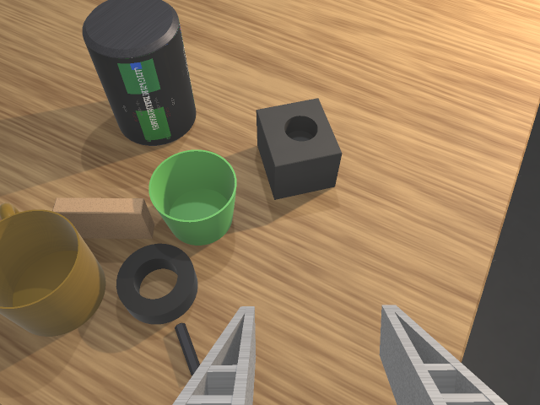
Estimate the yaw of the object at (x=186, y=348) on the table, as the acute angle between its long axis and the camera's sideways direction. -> about 66 degrees
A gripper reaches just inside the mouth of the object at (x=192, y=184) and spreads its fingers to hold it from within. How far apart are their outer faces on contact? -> about 2.5in
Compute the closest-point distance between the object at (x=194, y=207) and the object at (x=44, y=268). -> about 2.1in
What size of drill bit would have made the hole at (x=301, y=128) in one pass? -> about 1.1in
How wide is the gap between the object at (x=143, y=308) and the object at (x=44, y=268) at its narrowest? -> about 0.5in
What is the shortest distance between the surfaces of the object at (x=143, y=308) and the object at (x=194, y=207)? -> about 0.4in
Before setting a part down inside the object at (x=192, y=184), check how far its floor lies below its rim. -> about 1.8in
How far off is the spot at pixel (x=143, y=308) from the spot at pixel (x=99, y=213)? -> about 3.1in
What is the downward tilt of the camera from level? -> about 58 degrees
